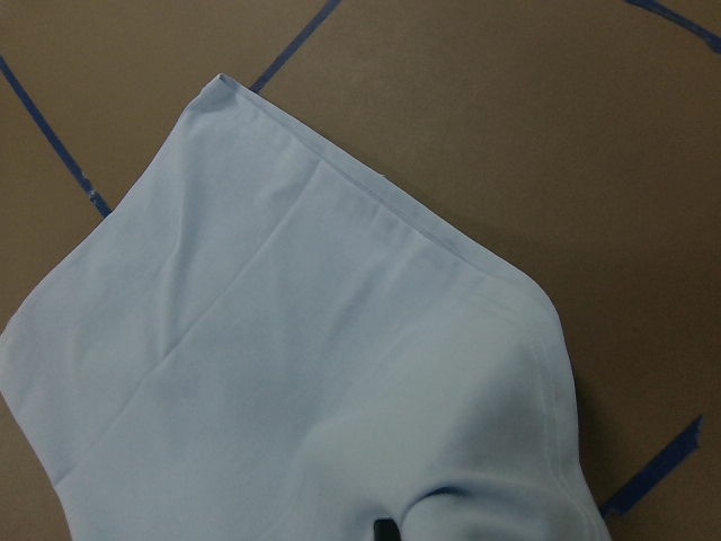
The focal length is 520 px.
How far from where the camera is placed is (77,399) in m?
0.433

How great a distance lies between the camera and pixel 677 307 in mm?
300

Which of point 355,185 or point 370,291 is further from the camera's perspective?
point 355,185

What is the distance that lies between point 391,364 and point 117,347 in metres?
0.238

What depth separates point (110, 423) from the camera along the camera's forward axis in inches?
16.38

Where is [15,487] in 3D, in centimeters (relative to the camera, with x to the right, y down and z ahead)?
(-29.2, 18.4, 43.7)

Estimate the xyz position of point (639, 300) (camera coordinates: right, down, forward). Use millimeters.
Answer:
(164, 19, 307)

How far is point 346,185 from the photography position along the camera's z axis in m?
0.391

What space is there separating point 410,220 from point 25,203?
0.397m

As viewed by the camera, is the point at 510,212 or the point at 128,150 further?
the point at 128,150

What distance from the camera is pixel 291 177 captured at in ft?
1.345

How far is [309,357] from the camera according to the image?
0.370 meters

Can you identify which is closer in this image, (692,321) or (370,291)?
(692,321)

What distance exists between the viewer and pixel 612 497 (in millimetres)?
289

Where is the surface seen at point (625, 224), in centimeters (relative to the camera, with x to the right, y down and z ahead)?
(16.2, -2.7, 32.0)

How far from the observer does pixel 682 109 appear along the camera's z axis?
323mm

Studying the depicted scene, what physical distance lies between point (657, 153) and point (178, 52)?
1.355ft

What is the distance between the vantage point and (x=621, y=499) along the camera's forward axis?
0.942 feet

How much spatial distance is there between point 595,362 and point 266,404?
220mm

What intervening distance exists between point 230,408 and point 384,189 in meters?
0.196

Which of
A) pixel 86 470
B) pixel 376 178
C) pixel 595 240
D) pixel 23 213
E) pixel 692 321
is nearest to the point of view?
pixel 692 321

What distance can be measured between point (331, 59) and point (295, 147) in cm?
7.9

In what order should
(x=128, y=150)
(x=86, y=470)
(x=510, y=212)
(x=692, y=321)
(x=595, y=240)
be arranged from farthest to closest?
1. (x=128, y=150)
2. (x=86, y=470)
3. (x=510, y=212)
4. (x=595, y=240)
5. (x=692, y=321)
